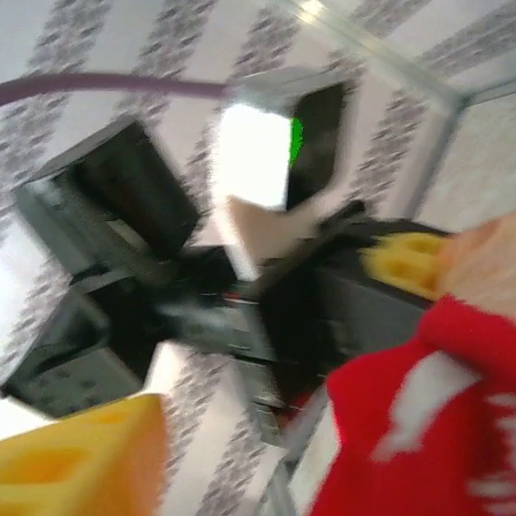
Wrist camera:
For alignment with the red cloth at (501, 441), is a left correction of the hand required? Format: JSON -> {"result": false}
